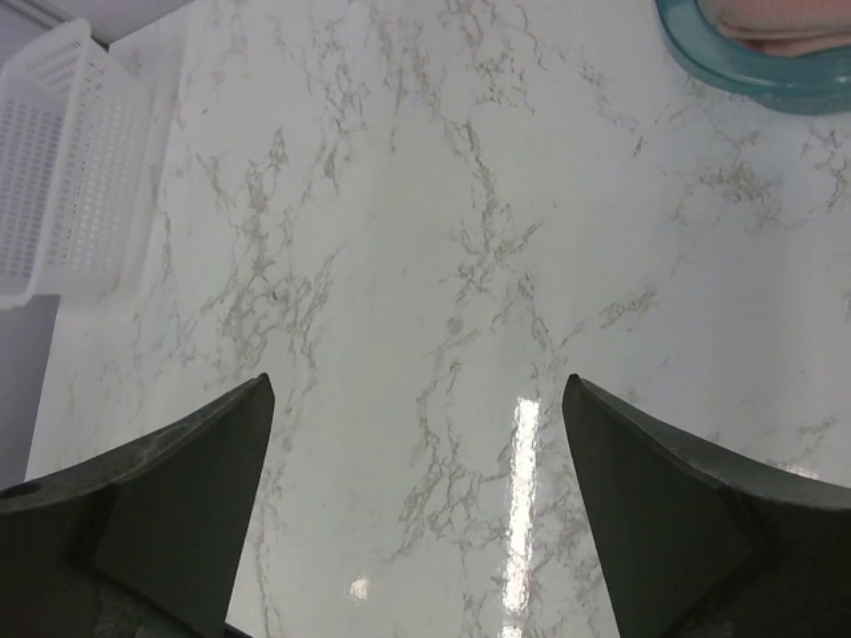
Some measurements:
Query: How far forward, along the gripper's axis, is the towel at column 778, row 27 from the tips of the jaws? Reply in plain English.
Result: Projected onto the approach axis, the distance from the fingertips to the towel at column 778, row 27 comes to 18 centimeters.
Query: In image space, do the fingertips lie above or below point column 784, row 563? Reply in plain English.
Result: The fingertips appear above point column 784, row 563 in the shot.
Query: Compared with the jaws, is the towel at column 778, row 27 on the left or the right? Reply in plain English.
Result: Relative to my fingers, the towel at column 778, row 27 is on my right.
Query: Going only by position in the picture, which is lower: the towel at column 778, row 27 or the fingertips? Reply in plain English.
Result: In the picture, the fingertips appear lower than the towel at column 778, row 27.
